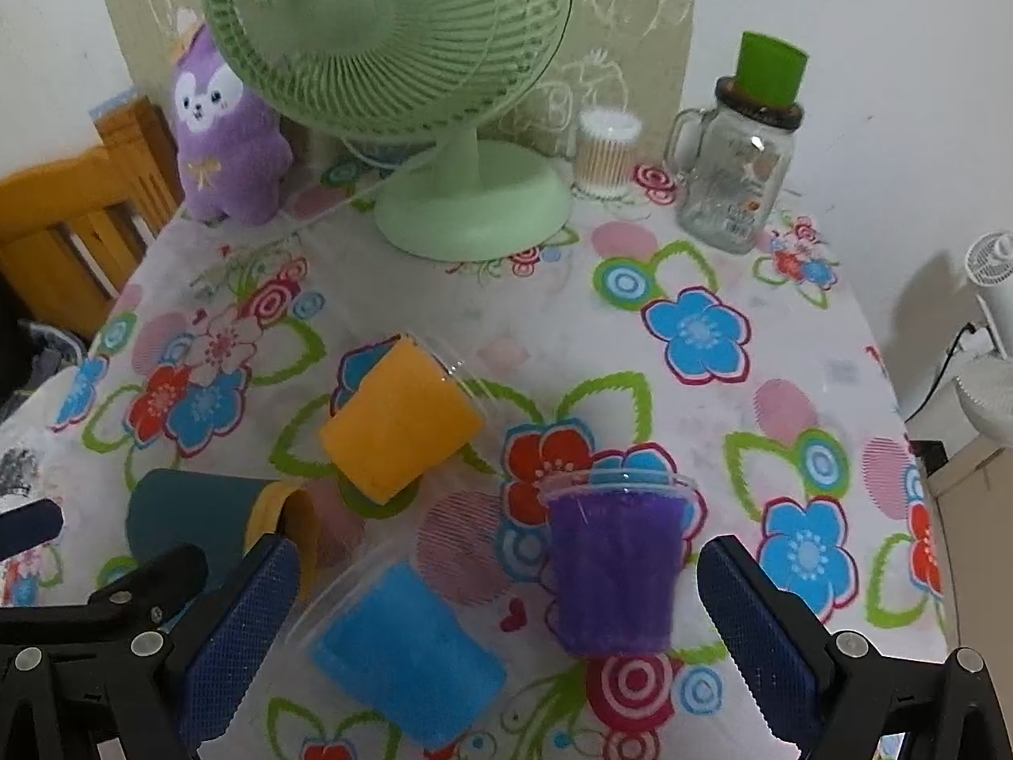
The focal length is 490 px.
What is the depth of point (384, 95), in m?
0.229
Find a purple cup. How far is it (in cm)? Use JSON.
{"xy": [613, 559], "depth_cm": 19.2}
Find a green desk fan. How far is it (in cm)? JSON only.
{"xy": [422, 57], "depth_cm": 20.4}
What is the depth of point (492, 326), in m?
0.339
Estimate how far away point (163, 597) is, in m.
0.111
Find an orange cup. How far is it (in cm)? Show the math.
Pixel: (399, 422)
Edge pixels: (349, 482), (447, 375)
Span in the image = √((447 - 349)² + (482 - 375)²) = 145 px
Physical span ≈ 7.3 cm
Distance from the camera = focal length · physical span / span in the image = 490 · 7.3 / 145 = 24.7 cm
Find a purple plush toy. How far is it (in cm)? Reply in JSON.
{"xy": [225, 136], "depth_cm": 34.7}
